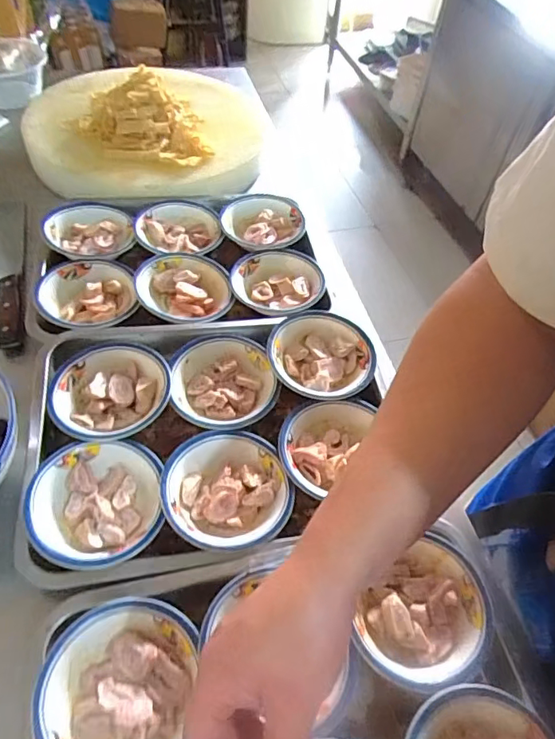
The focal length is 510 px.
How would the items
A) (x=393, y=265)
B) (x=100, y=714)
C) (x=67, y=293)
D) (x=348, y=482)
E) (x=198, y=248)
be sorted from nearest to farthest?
(x=348, y=482)
(x=100, y=714)
(x=67, y=293)
(x=198, y=248)
(x=393, y=265)

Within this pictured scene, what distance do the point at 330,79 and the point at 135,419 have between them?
2564mm

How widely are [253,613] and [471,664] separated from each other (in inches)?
9.49

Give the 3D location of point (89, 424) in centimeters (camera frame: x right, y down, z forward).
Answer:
(-19.8, 5.9, 54.1)

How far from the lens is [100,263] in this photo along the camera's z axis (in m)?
0.681

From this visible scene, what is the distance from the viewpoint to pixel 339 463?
54.2 cm

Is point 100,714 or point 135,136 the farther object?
point 135,136

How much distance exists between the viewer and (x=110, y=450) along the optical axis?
0.517 meters

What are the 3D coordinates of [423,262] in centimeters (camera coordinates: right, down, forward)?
(58.3, -43.0, 205.2)

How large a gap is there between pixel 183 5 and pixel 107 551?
95.99 inches

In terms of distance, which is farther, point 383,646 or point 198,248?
point 198,248

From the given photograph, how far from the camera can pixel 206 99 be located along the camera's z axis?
39.35 inches

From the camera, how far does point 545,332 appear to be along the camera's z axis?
0.345 meters

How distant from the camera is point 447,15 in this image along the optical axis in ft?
6.166

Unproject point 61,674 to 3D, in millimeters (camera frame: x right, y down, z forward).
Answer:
(-174, 246, 413)

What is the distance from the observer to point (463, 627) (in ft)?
1.483

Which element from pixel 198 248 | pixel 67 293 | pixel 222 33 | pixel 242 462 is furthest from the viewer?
pixel 222 33

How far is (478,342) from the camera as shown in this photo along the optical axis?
342mm

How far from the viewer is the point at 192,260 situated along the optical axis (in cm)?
69.9

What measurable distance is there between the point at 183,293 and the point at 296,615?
0.462m

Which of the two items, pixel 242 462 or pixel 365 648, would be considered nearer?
pixel 365 648

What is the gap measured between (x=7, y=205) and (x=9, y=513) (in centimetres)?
50.3

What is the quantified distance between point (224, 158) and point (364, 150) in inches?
69.54
